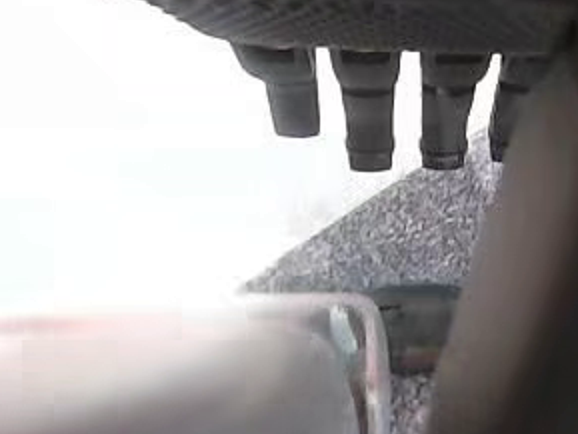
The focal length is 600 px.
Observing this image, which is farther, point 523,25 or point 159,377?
point 159,377

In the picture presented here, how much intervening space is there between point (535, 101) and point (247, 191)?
1.462 feet

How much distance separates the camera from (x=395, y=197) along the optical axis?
0.492 metres

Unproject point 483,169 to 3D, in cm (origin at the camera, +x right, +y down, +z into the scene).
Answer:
(16.1, -4.0, 48.1)

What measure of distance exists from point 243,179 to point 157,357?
39.0cm

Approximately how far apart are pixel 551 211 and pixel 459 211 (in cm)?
43.3

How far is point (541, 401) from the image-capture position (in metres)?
0.066

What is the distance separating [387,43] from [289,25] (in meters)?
0.014

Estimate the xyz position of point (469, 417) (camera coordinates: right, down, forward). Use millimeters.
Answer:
(23, 26, 77)

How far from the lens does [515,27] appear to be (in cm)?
7.1

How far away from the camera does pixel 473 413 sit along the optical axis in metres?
0.076

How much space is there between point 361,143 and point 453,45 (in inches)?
4.36

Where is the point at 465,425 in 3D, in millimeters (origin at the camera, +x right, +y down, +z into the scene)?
(23, 27, 77)

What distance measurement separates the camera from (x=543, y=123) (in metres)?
0.066

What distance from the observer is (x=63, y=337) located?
0.127 meters

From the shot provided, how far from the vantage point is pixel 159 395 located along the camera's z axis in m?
0.115

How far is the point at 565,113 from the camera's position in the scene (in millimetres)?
62

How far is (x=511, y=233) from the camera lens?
0.070 m
